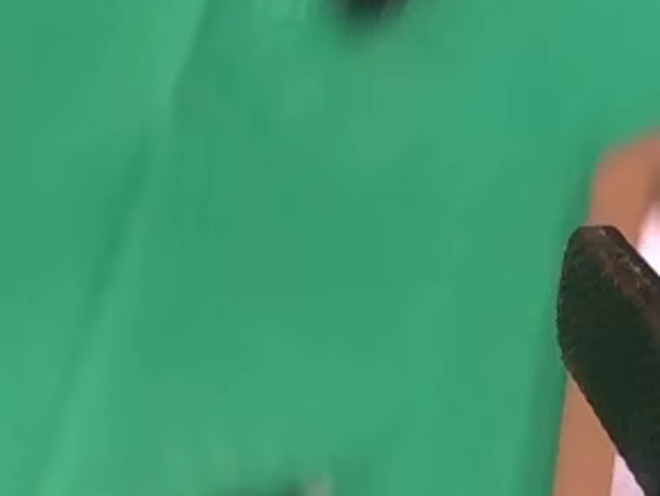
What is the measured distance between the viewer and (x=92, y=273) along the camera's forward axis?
1.408ft

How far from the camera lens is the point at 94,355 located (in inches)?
16.70

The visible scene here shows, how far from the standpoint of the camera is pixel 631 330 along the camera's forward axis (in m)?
0.14

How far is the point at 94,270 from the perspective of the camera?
1.410 feet

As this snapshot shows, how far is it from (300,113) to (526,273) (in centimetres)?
14.3

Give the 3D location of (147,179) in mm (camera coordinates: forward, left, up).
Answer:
(448, 84, 31)

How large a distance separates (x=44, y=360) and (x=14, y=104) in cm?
11.4

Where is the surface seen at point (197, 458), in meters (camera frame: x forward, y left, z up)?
(0.436, 0.059, -0.092)

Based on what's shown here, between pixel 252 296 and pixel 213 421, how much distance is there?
0.197 feet

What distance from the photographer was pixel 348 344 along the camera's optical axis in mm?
476

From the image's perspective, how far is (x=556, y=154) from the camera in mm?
550

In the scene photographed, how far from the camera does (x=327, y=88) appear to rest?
498mm

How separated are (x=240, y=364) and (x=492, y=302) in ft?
0.45

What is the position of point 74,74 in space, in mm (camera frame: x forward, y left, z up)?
(442, 117, 79)

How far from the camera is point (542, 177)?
0.54 m

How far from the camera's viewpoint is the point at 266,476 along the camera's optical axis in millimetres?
447

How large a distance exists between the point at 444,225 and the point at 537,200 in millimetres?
59

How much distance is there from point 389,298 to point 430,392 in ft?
0.16
